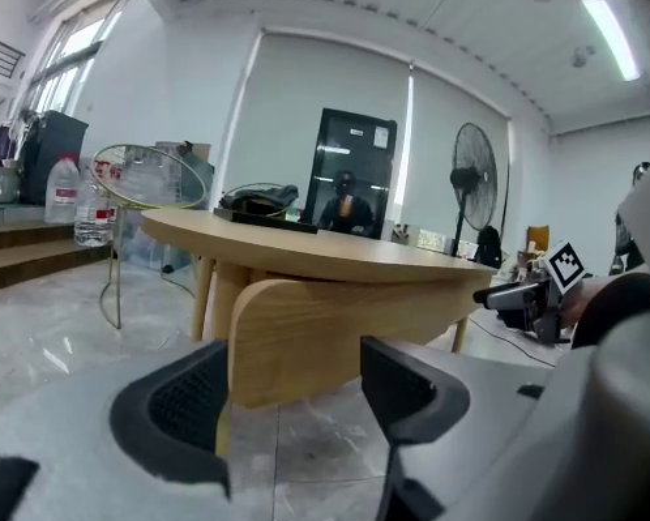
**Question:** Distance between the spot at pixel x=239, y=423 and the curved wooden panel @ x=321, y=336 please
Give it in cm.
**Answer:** 44.9 cm

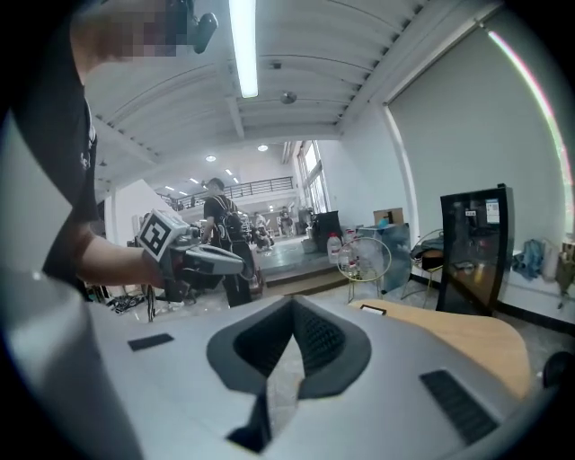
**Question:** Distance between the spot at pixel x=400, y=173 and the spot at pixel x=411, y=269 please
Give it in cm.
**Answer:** 129.9 cm

